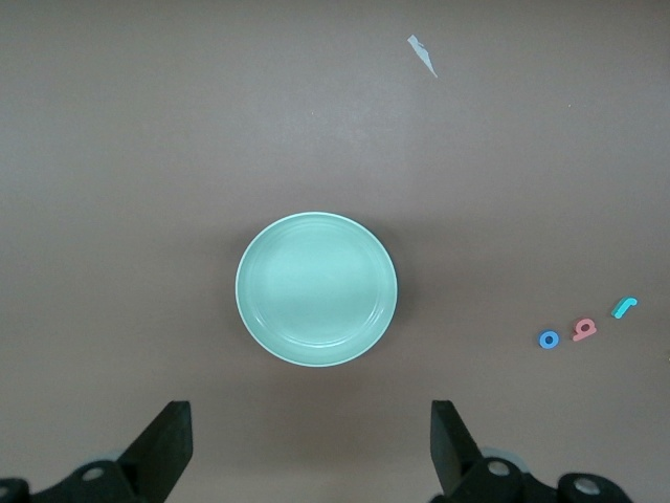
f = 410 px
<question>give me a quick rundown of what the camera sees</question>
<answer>A round mint-green plate sits near the middle of a plain grey-brown surface, with three small letter-like pieces in blue, pinkish red and cyan off to the right. There's a pale, pointed scrap or mark near the top. Two black gripper fingers come in from the bottom corners.</answer>
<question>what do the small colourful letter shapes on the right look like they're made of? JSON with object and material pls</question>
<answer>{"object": "small letter shapes", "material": "probably plastic or foam"}</answer>
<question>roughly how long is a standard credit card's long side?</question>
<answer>About 8.6 cm</answer>
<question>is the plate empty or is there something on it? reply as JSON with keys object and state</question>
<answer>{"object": "plate", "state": "empty"}</answer>
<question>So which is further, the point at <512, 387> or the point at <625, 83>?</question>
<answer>the point at <512, 387></answer>
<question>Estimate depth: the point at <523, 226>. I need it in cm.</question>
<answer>50.3 centimetres</answer>
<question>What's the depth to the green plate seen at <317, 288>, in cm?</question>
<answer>51.8 centimetres</answer>
